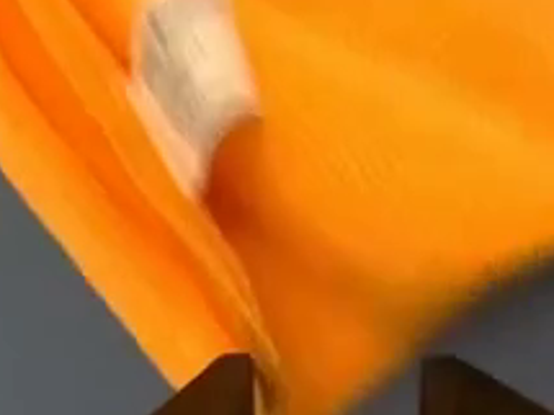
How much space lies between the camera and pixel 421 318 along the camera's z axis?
120mm

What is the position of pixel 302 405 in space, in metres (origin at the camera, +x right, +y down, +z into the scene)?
(0.004, 0.030, 0.124)

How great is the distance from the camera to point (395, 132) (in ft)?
0.403

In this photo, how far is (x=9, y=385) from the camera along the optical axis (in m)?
0.146

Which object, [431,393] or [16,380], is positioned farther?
[16,380]

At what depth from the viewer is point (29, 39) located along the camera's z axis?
0.136 metres

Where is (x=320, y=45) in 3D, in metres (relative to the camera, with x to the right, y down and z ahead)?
(0.007, -0.025, 0.129)

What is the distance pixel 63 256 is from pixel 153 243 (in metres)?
0.025

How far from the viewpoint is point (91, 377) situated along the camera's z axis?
5.54 inches

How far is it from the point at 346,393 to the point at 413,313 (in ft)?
0.054

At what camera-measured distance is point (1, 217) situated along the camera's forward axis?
0.500ft

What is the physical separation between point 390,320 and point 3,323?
2.82 inches

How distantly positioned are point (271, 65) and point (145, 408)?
5.9 centimetres

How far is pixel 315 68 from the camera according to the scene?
128 mm

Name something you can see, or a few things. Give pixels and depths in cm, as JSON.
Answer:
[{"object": "small white tag", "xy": [194, 60], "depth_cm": 12.3}]

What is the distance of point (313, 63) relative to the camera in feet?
0.420
